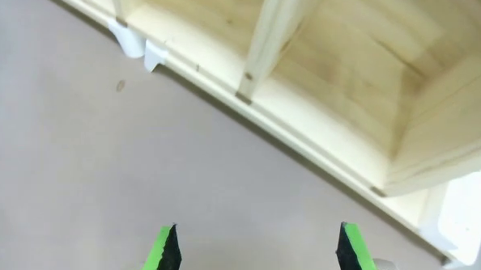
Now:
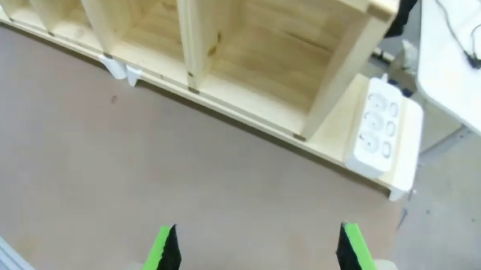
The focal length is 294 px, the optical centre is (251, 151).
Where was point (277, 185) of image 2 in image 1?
[331, 243]
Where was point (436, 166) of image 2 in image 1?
hidden
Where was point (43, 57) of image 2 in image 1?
[36, 12]
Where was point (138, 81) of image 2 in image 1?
[158, 66]
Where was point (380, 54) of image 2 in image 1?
hidden
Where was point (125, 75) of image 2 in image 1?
[142, 54]
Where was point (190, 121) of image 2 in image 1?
[227, 137]
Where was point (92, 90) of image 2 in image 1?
[92, 67]
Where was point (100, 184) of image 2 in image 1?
[87, 209]
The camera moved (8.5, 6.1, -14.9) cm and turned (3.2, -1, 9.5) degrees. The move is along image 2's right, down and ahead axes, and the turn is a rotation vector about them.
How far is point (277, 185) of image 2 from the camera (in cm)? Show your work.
In image 1: (331, 243)
Lens distortion: too large to triangulate
Depth by eye ≈ 49.6 cm
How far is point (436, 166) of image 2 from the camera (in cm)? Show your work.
In image 1: hidden, so can't triangulate
Depth by eye ≈ 157.2 cm
